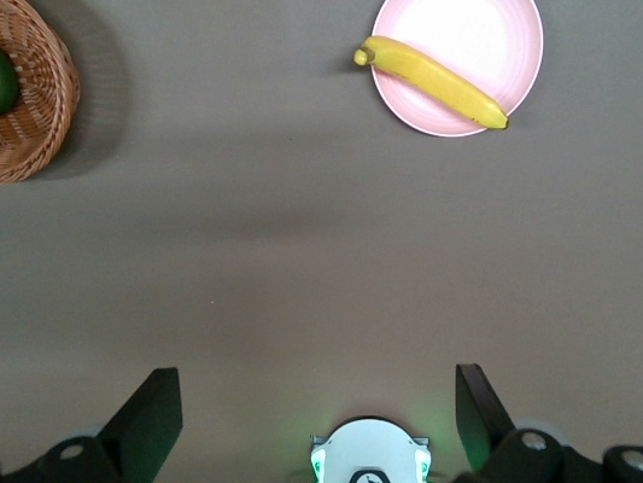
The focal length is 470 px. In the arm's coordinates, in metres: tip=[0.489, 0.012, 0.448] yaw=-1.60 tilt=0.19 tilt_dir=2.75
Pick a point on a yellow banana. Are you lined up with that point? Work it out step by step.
Yellow banana: pixel (392, 56)
Where the gripper would land: (361, 146)
Offset right in the image ≈ 0.037 m
Offset up in the image ≈ 0.110 m
Image right, in the arm's axes = (cos(yaw), sin(yaw)) = (cos(-1.60), sin(-1.60)) = (-0.029, -1.000)
Image up, in the arm's axes = (-sin(yaw), cos(yaw)) = (1.000, -0.029)
Move = offset right × image right + offset up × image up = 0.037 × (-0.029, -1.000) + 0.110 × (1.000, -0.029) = (0.109, -0.040) m
Target = tip + move = (0.489, 0.012) + (0.109, -0.040) = (0.598, -0.028) m
Length of the move = √(0.109² + (-0.040)²) = 0.116 m
Lined up (within 0.02 m)? 0.116 ≥ 0.02, so no
